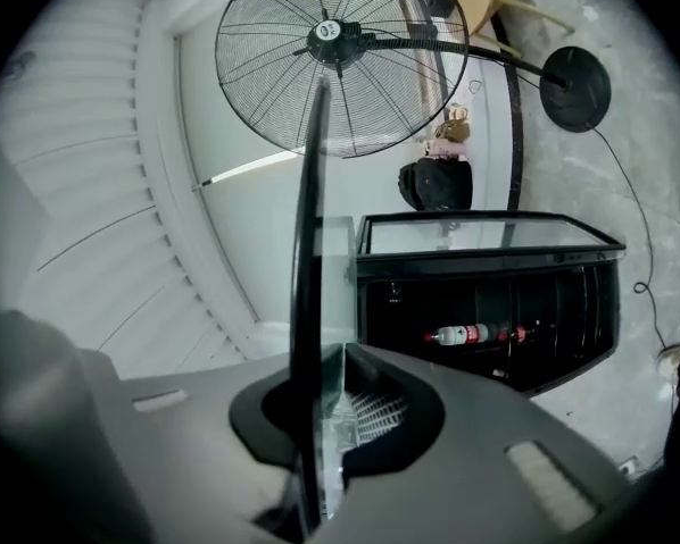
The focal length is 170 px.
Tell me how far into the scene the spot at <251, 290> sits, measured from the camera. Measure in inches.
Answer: About 73.3 in from the camera.
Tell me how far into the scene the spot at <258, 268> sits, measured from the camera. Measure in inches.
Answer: About 65.4 in from the camera.
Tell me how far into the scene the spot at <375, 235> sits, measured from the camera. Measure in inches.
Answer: About 21.3 in from the camera.
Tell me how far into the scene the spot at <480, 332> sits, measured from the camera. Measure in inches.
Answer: About 18.3 in from the camera.
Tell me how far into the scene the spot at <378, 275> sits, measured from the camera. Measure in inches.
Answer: About 13.6 in from the camera.
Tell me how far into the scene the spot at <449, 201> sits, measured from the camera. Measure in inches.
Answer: About 32.3 in from the camera.
